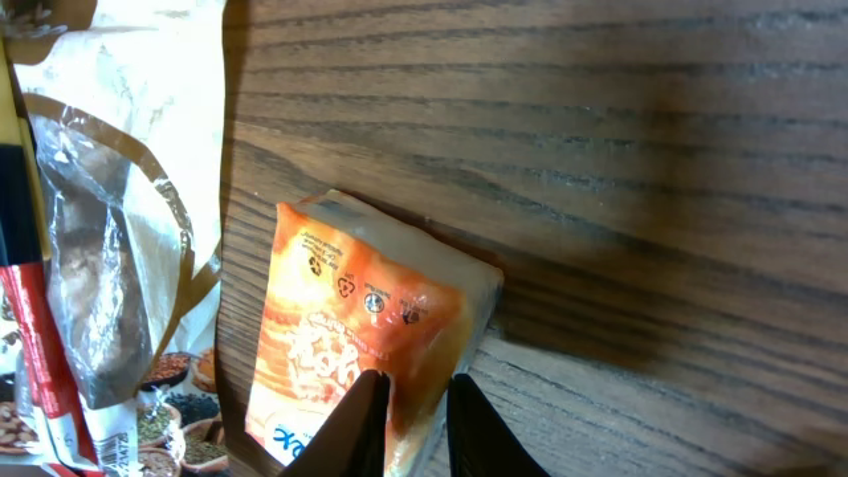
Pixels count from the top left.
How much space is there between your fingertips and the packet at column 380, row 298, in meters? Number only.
0.023

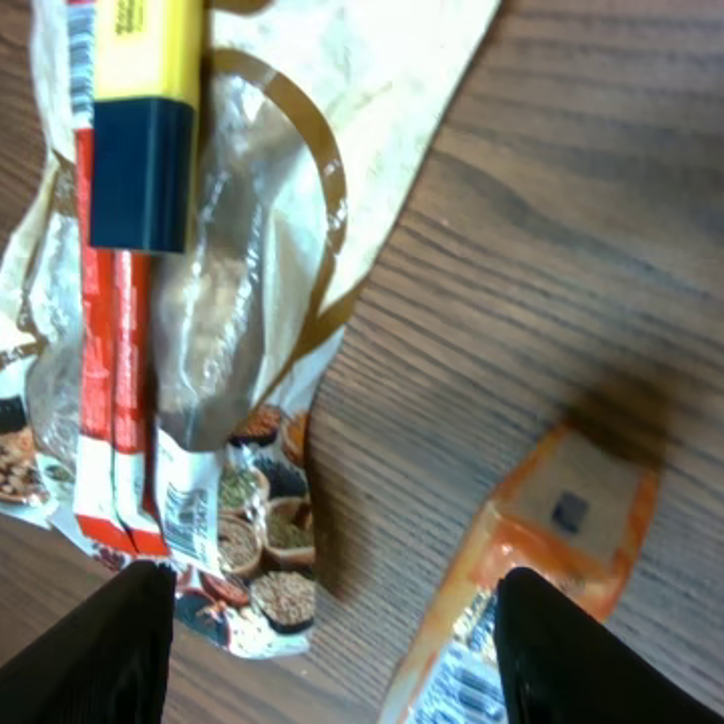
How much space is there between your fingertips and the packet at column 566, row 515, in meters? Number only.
0.044

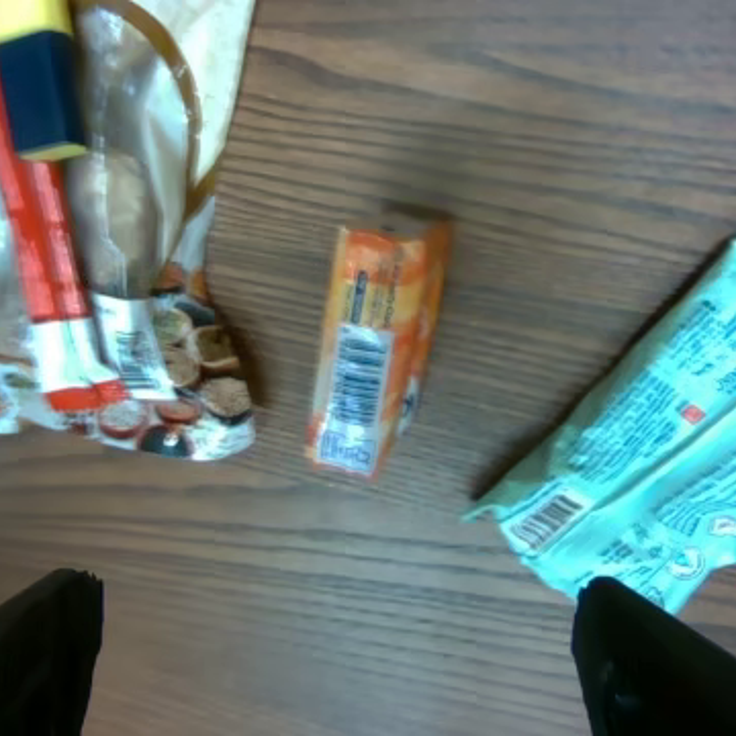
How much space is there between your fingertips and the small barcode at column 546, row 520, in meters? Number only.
0.147

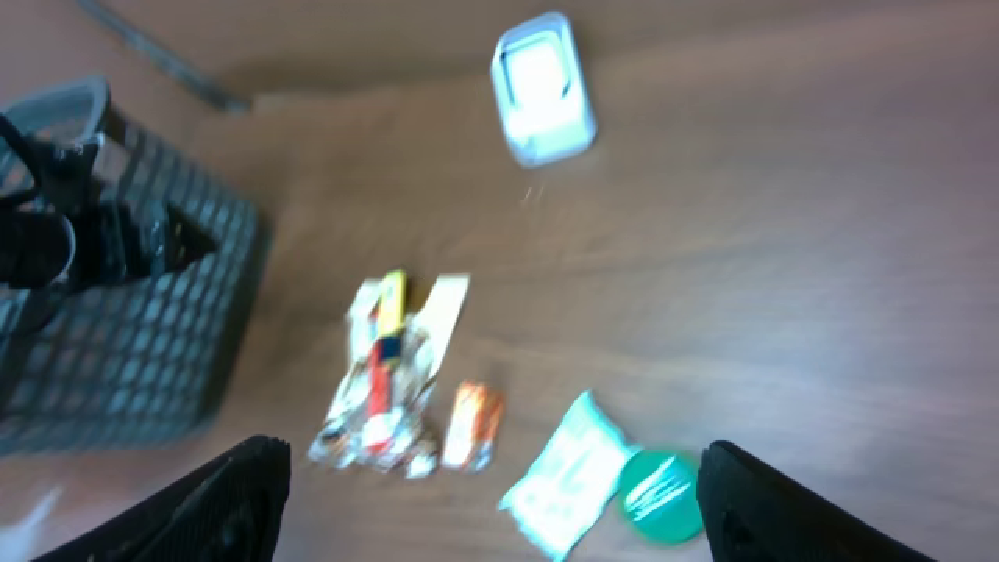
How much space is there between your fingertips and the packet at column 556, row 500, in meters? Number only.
0.398

